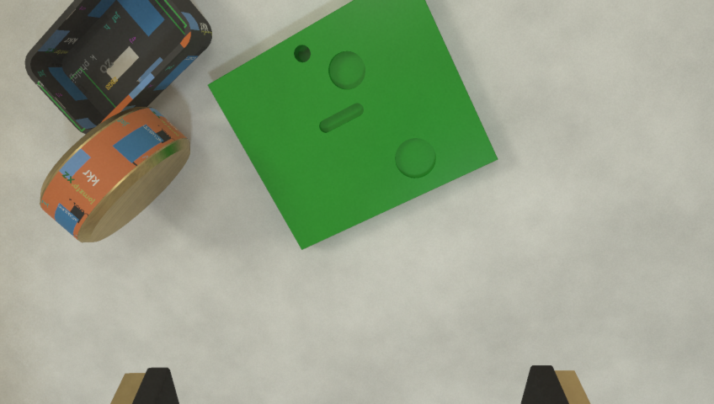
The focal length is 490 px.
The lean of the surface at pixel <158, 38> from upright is 90 degrees.
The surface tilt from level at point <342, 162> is 0 degrees.
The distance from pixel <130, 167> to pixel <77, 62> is 11.4cm.
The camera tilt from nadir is 18 degrees.
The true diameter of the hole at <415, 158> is 2.5cm.
